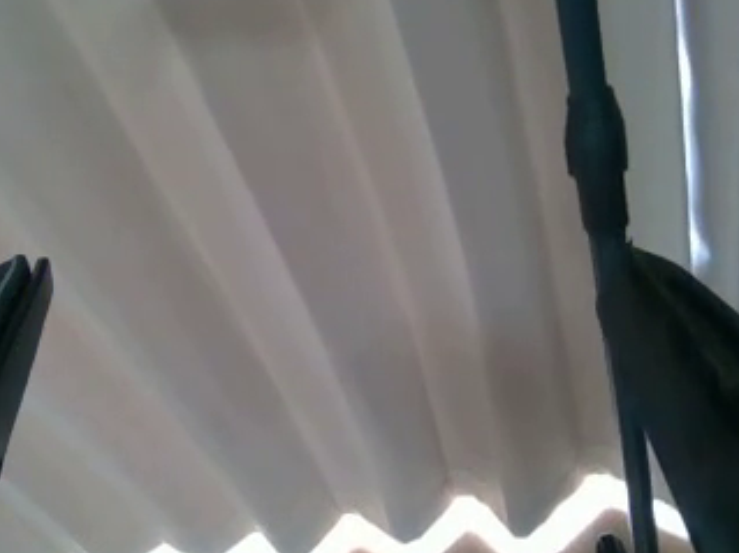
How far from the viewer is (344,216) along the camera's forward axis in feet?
2.62

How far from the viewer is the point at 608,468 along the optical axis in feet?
3.79

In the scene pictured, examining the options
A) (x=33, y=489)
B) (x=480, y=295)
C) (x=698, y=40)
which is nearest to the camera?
(x=698, y=40)

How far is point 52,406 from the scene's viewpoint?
95.4 centimetres

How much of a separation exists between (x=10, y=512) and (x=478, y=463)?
743mm

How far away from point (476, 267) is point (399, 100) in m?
0.23

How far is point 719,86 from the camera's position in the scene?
2.358 feet

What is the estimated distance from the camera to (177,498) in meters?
1.15

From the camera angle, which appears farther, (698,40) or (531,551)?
(531,551)

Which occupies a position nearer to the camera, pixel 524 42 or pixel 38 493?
pixel 524 42

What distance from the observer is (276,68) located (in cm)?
67.1

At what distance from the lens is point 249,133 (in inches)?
27.81

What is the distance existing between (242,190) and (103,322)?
249mm

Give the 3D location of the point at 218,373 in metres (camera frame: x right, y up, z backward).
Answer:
(-0.197, -0.125, -0.955)

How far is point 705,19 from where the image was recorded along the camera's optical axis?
677 millimetres

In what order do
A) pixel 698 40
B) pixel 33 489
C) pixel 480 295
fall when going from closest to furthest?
pixel 698 40, pixel 480 295, pixel 33 489

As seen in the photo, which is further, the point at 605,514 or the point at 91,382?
the point at 605,514

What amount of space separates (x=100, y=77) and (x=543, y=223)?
1.582ft

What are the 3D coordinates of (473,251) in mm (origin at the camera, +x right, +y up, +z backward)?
(109, 27, -852)

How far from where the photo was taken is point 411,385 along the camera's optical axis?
1.01m

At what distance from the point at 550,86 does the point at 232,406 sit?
0.56 meters

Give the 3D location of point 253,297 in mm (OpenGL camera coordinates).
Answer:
(-137, -24, -865)

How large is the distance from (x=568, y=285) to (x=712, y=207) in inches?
6.90
